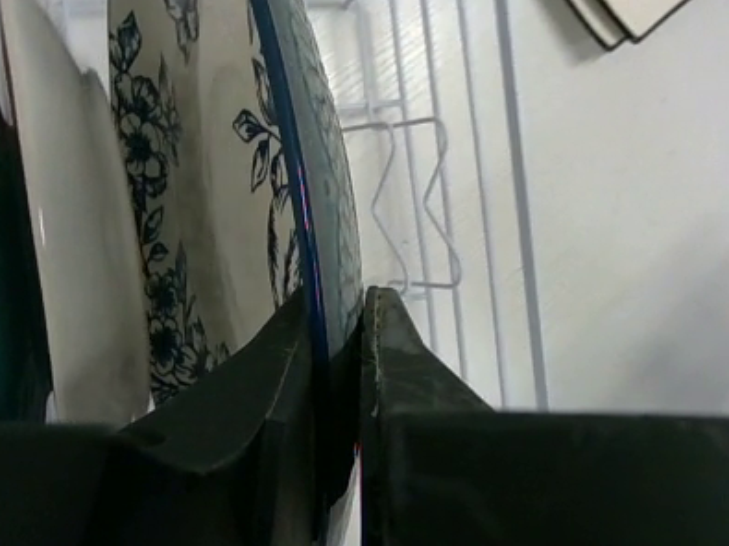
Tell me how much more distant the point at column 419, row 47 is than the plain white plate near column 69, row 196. 9.0 inches
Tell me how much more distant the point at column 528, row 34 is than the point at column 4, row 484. 15.1 inches
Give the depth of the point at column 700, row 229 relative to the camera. 18.8 inches
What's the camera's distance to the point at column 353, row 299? 5.1 inches
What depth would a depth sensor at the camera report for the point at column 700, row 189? 18.6 inches
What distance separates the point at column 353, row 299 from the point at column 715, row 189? 16.7 inches
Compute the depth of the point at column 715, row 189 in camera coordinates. 18.8 inches
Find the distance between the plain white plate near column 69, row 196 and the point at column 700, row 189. 16.7 inches
